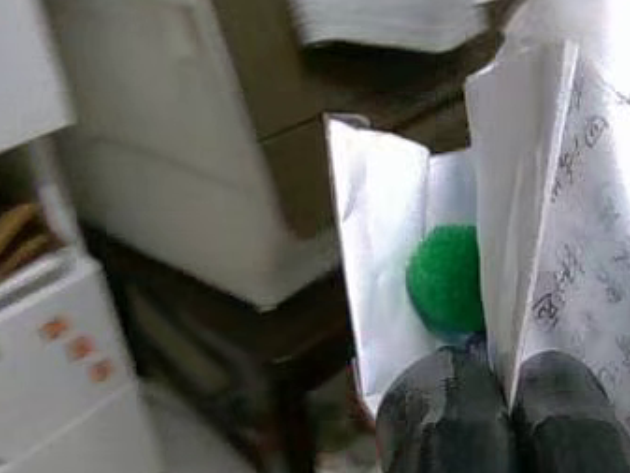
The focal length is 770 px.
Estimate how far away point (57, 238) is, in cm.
66.8
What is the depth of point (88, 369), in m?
0.757
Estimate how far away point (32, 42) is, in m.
0.553
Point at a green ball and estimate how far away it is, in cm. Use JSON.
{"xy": [445, 262], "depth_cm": 12.1}
